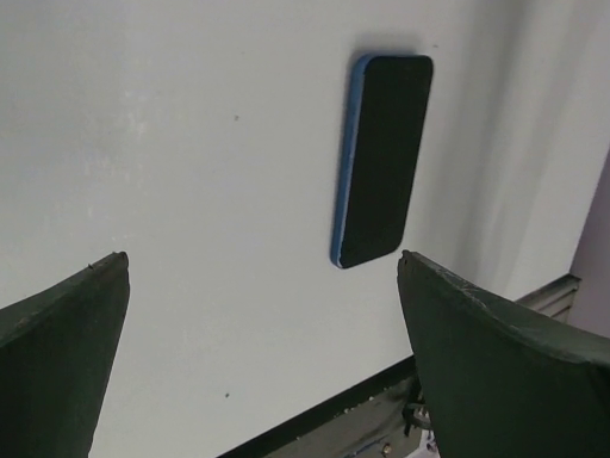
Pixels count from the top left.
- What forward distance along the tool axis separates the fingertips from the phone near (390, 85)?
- 16.1 centimetres
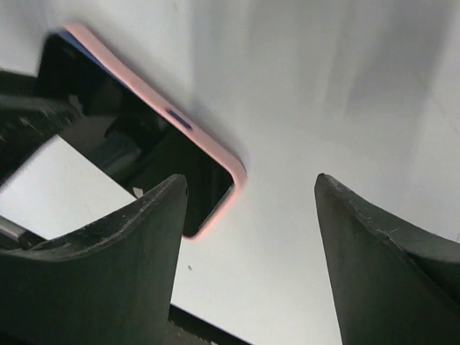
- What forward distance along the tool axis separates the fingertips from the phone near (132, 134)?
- 5.7 centimetres
